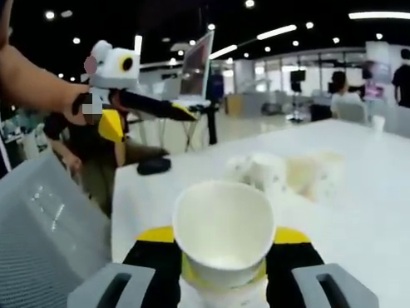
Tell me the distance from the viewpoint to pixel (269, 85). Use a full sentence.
The camera is separated from pixel (269, 85) by 5.56 meters.

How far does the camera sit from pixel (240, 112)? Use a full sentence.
Pixel (240, 112) is at a depth of 5.36 meters.

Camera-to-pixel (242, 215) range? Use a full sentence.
The depth of pixel (242, 215) is 0.10 meters.

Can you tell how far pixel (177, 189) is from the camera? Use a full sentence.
The camera sees pixel (177, 189) at a depth of 0.36 meters.

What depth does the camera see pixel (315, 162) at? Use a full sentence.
The photo places pixel (315, 162) at a depth of 0.25 meters.

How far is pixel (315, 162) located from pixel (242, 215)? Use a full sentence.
Taking depth into account, pixel (315, 162) and pixel (242, 215) are 0.22 meters apart.

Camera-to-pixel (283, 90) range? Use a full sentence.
Relative to the camera, pixel (283, 90) sits at a depth of 5.53 meters.

